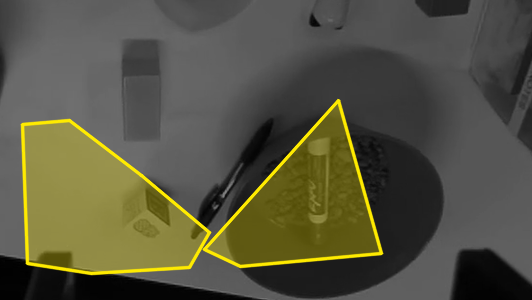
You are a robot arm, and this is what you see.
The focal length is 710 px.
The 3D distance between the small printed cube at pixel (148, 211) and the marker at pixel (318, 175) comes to 6 in.
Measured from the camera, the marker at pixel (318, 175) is 24 in away.
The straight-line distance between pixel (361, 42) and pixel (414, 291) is 12 in.
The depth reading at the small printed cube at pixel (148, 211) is 24 in.
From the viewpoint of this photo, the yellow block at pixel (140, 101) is 21 in away.
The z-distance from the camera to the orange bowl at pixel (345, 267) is 26 in.
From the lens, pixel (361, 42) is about 23 in away.
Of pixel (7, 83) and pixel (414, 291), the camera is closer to pixel (7, 83).
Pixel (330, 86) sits 23 in from the camera.
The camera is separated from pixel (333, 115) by 24 in.
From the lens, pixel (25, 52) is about 21 in away.
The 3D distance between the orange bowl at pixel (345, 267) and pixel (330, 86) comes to 7 in.
